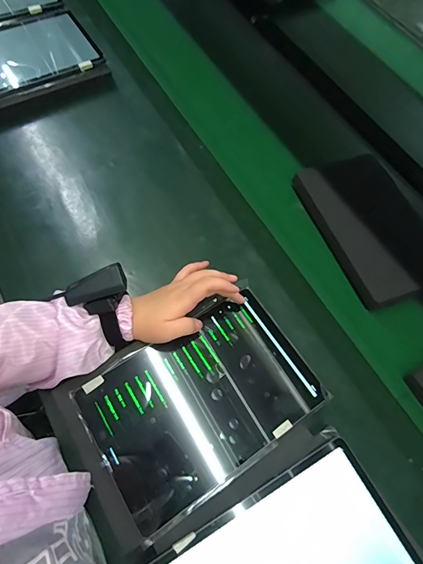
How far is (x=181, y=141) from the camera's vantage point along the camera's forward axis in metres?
0.605

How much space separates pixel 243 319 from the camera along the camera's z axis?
0.469 metres

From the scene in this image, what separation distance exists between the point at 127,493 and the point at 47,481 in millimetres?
126

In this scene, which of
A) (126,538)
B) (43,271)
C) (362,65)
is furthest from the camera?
(362,65)

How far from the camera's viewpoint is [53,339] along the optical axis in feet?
1.289

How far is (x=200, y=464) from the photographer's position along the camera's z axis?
39.2 centimetres

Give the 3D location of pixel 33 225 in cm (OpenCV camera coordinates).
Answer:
(-26.7, -8.5, 51.4)

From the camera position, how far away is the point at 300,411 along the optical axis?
42.3cm

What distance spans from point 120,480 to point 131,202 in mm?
378

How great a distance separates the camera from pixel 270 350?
457 millimetres

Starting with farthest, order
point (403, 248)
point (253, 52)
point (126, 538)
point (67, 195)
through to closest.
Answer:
point (253, 52), point (403, 248), point (67, 195), point (126, 538)

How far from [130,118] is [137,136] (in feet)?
0.147

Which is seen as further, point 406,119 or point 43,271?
point 406,119

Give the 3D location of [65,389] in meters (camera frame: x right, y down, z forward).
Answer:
(-0.172, 0.125, 0.411)

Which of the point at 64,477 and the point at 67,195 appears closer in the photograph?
the point at 64,477

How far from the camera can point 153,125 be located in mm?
601

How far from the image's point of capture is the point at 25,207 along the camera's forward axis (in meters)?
0.524

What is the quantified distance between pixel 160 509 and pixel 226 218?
0.391 m

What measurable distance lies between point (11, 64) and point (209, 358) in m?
0.616

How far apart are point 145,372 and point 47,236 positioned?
0.831ft

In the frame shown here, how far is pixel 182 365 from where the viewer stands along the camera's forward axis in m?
0.435

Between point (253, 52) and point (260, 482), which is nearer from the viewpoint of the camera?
point (260, 482)

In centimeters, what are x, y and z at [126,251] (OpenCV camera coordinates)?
(-12.7, -4.6, 52.3)
